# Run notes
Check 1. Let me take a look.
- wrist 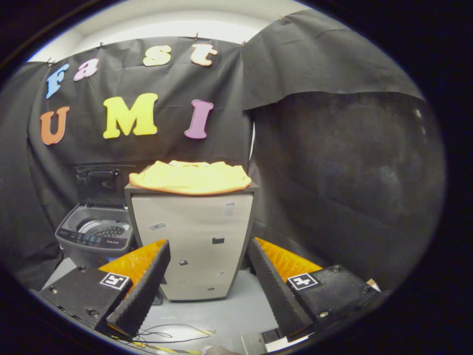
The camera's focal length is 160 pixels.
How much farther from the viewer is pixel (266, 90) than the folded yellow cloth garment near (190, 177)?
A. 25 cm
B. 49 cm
A
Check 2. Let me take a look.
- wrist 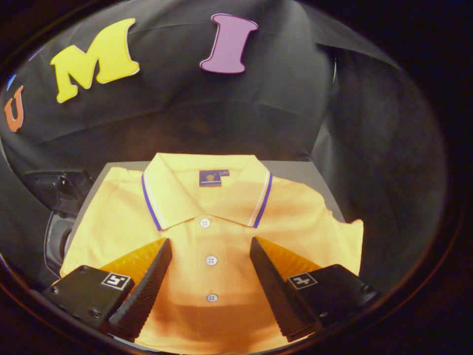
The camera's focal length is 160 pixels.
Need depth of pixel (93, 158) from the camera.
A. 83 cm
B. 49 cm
B
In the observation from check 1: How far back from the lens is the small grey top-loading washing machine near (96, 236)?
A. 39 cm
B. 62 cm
A
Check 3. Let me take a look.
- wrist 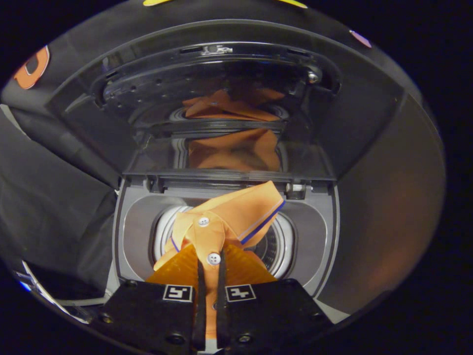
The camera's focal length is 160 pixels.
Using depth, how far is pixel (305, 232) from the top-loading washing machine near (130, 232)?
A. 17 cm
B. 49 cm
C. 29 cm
C
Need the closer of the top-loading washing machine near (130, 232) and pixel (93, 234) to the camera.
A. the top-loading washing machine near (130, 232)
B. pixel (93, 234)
A
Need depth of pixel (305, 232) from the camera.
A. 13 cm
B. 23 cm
B
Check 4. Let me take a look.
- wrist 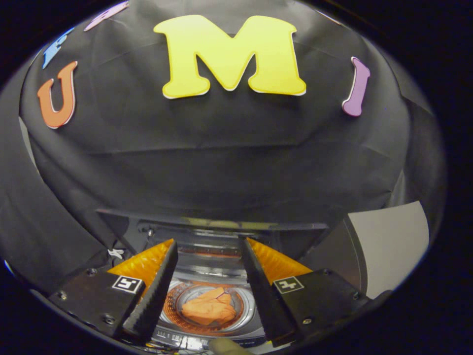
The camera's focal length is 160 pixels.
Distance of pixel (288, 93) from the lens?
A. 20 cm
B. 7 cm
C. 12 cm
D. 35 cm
D
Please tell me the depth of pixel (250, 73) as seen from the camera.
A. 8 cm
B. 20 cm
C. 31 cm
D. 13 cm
C
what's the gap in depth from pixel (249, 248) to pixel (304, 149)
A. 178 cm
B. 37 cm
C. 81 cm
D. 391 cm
B
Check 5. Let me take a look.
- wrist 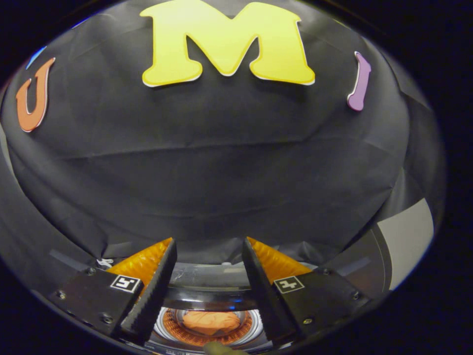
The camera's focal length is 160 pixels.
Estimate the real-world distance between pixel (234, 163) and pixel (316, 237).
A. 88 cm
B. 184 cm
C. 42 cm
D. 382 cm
A
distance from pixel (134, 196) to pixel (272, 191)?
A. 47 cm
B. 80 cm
A
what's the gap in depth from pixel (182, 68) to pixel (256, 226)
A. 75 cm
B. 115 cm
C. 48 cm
C
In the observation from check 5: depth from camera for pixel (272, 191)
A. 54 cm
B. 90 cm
A
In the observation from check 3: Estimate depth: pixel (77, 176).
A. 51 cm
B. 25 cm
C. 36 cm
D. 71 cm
A
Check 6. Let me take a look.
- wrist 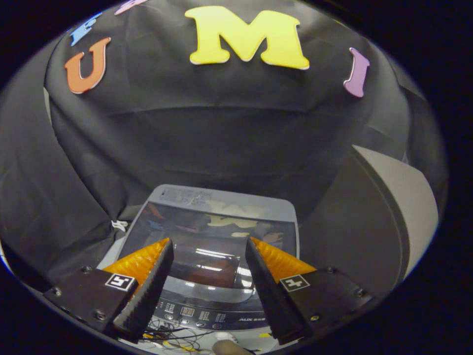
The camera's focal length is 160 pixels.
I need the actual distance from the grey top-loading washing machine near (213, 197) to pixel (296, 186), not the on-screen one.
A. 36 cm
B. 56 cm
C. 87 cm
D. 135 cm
B
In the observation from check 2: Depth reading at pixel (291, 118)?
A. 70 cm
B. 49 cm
B
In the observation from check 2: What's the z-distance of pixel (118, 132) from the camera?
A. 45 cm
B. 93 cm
A
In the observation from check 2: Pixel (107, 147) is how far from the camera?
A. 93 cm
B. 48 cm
B
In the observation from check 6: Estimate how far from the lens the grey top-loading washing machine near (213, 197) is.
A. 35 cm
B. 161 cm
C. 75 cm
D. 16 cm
A
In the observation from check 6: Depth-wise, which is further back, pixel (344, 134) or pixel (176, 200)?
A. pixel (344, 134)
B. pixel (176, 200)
A
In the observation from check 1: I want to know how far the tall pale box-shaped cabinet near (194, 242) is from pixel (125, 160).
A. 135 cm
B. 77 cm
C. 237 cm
B
